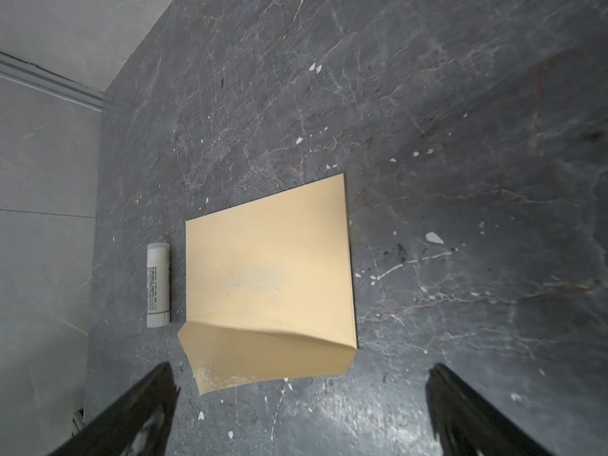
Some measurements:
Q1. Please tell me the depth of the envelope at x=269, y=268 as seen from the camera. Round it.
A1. 22 cm

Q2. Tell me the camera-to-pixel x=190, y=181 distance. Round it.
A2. 31 cm

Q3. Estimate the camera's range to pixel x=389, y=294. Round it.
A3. 15 cm

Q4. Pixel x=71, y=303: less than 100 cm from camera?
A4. Yes

